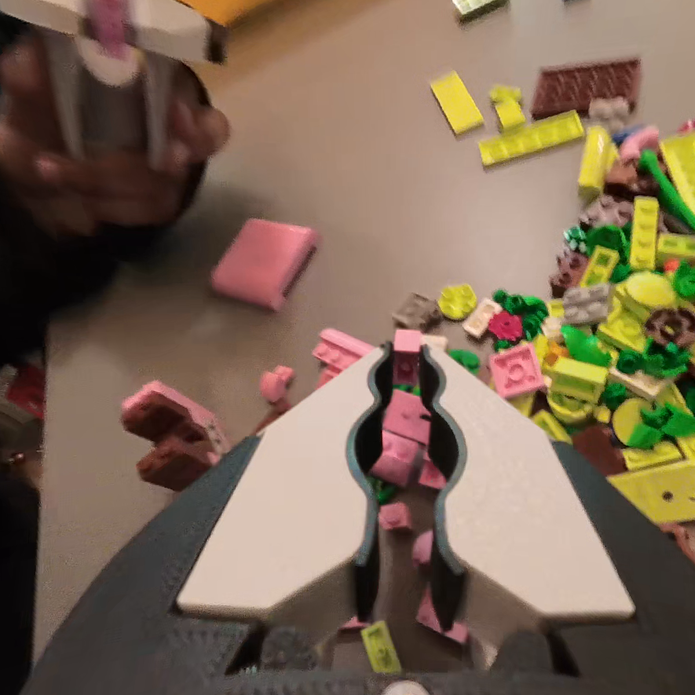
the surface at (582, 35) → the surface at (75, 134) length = 25.1 cm
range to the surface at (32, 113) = 23.0 cm
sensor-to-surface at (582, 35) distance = 25.4 cm
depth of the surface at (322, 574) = 6.6 cm
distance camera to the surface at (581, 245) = 17.8 cm
